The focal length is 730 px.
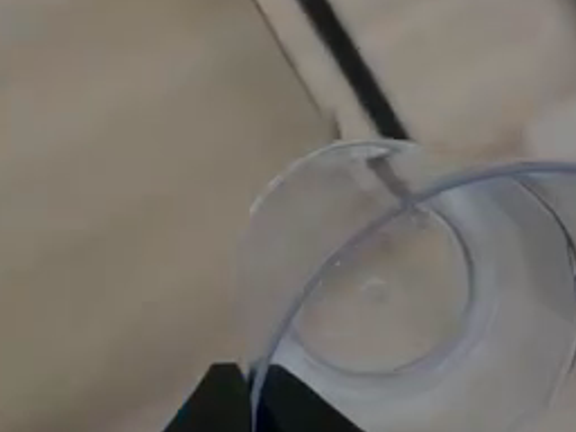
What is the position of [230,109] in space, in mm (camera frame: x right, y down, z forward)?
(-22, -40, 279)

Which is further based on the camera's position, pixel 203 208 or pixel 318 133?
pixel 318 133

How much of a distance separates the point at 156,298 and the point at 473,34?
384 millimetres

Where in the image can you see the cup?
[493, 345]

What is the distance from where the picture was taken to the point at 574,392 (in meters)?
0.51

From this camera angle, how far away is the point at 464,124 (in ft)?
1.74

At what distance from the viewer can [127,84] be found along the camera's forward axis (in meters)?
0.26

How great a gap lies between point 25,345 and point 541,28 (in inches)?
19.06

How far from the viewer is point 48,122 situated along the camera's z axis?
245 millimetres

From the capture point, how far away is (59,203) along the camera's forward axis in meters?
0.24

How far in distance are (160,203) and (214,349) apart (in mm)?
55

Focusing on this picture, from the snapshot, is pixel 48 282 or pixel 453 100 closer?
pixel 48 282

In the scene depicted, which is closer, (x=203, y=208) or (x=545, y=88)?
(x=203, y=208)

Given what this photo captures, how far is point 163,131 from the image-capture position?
0.26 m

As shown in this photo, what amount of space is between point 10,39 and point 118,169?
5.8cm

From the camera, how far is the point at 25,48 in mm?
248

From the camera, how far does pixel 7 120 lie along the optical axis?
239mm

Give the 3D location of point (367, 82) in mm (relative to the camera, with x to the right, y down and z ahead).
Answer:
(50, -87, 502)
